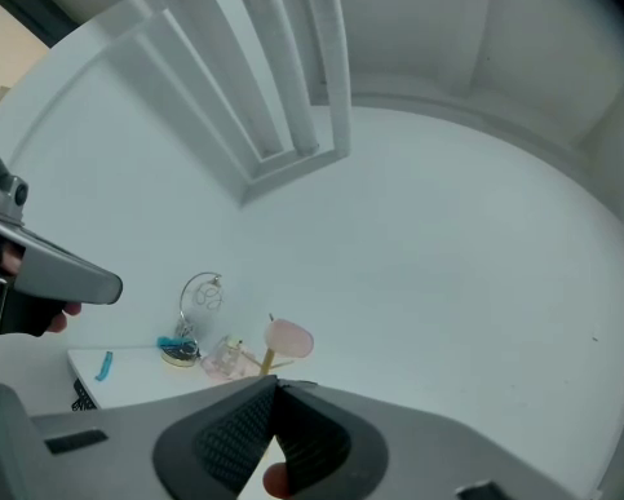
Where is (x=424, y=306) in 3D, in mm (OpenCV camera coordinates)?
(466, 217, 744)

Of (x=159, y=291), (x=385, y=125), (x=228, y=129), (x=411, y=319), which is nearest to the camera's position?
(x=159, y=291)

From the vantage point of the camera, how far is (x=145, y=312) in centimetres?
54.9

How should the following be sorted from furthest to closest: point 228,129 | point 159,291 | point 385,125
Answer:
point 385,125
point 228,129
point 159,291

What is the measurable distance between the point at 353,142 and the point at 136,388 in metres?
1.484

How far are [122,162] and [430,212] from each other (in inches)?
48.82

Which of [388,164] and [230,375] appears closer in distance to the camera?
[230,375]

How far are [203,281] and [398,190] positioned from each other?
101.1cm

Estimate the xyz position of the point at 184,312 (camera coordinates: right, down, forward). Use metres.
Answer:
(-0.570, 0.271, 0.723)

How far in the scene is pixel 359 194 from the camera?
981mm

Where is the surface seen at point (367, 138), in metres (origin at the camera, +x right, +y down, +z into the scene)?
(0.346, -0.666, 1.124)

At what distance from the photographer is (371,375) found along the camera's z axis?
0.670m

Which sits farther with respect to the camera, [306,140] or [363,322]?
[306,140]

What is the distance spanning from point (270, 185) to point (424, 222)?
0.815m

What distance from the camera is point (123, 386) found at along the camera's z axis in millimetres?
284

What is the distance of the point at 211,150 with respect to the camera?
0.793 metres

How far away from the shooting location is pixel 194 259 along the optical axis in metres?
0.779

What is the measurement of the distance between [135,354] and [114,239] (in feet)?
1.394

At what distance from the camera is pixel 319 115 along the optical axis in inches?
49.97

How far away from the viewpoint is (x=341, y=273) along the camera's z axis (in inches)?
33.17

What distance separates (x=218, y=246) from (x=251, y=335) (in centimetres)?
48.4

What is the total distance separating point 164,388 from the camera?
0.385 meters
